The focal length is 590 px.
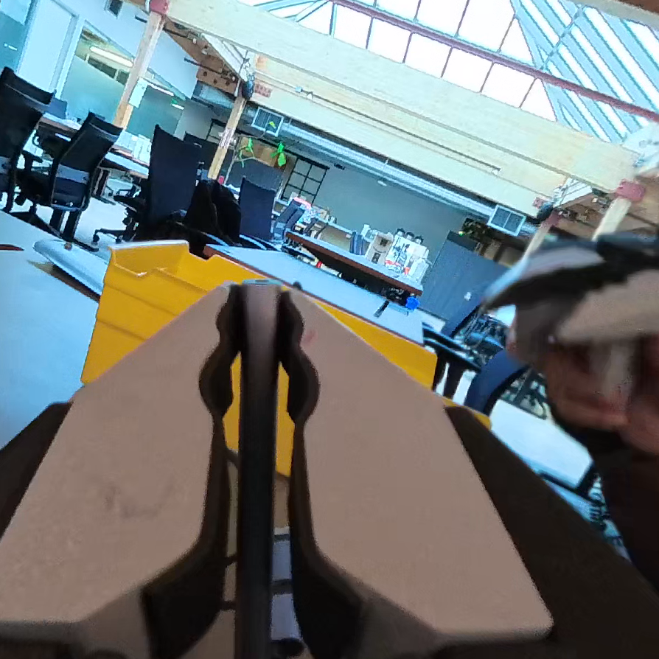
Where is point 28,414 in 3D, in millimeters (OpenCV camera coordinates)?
(-186, 53, 342)

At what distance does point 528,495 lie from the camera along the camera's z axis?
0.270ft

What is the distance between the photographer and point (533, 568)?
7.2cm

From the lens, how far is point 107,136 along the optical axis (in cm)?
382.3

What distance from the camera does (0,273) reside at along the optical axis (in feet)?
1.879

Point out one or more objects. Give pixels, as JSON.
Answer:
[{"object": "thin black cable", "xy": [256, 520]}, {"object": "yellow bin", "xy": [160, 312]}]

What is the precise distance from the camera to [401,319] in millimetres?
2192

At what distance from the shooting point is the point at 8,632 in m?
0.059

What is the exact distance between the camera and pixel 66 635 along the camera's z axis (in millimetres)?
59

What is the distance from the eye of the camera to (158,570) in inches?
2.62
